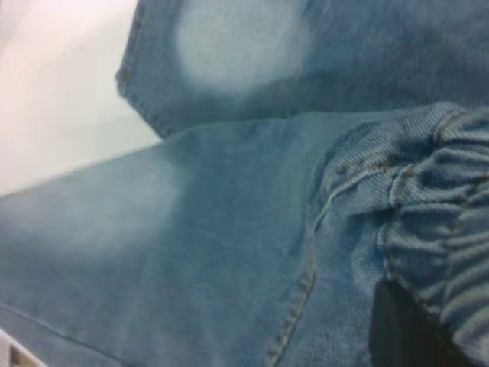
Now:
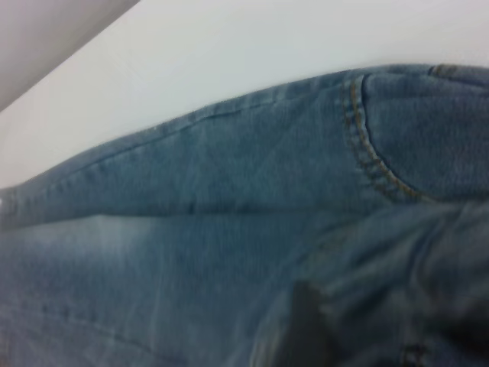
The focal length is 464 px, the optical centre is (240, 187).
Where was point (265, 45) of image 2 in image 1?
out of view
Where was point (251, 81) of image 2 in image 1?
out of view
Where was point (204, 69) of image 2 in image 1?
out of view
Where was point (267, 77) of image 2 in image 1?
out of view
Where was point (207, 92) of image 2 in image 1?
out of view
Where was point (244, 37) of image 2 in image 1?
out of view
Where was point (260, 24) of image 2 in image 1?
out of view
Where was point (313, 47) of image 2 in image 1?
out of view
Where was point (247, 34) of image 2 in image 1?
out of view
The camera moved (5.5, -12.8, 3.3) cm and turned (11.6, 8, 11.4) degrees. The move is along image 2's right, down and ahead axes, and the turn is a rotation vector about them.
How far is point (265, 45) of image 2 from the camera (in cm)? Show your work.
Match in image 1: out of view, so can't triangulate
Depth ≈ 31.8 cm
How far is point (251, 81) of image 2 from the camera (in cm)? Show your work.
Match in image 1: out of view, so can't triangulate
Depth ≈ 32.4 cm
